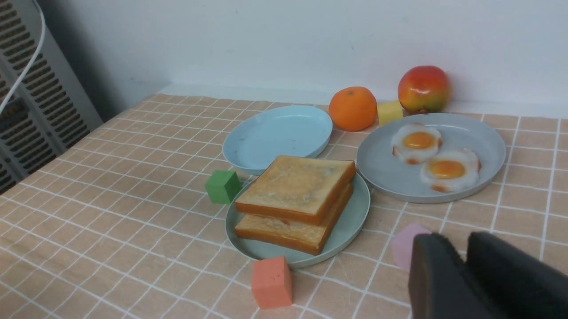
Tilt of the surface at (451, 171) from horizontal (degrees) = 9
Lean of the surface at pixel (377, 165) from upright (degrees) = 82
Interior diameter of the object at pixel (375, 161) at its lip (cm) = 18
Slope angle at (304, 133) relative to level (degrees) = 2
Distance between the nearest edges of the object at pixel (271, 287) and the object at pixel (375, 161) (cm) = 16
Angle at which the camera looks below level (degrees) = 34
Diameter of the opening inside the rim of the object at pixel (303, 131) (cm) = 17
